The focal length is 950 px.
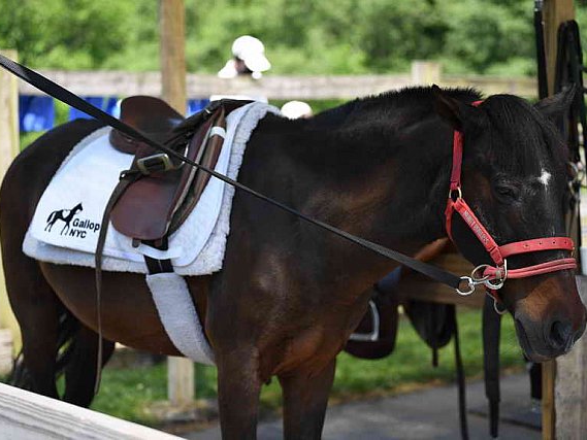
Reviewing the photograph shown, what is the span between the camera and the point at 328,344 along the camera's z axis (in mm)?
3208

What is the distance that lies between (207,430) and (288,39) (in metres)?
17.7

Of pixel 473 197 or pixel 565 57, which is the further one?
pixel 565 57

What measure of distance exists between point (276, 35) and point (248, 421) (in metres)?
19.7

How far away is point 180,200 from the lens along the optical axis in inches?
131

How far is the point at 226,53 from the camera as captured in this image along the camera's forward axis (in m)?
21.3

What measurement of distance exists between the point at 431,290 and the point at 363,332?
417 mm

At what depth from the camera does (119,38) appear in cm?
2053

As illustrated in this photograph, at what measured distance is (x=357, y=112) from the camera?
10.6 ft

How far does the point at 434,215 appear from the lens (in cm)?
294

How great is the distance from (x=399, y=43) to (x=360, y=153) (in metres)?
19.3

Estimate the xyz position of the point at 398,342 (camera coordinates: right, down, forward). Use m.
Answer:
(0.81, 0.95, 7.30)

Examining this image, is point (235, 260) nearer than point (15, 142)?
Yes

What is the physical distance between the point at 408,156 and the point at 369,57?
63.5 feet

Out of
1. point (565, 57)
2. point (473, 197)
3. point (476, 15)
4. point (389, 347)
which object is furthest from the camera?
point (476, 15)

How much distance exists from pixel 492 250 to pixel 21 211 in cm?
217

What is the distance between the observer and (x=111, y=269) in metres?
3.50

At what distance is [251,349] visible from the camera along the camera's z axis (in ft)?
10.3

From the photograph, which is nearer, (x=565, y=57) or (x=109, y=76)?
(x=565, y=57)

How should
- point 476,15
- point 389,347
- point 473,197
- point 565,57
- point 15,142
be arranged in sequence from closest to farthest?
1. point 473,197
2. point 565,57
3. point 389,347
4. point 15,142
5. point 476,15

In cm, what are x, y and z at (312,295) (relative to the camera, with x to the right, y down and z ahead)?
(6, 25, 311)

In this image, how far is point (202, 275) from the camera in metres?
3.29

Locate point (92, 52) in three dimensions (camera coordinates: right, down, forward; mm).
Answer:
(-4252, -3554, 20015)
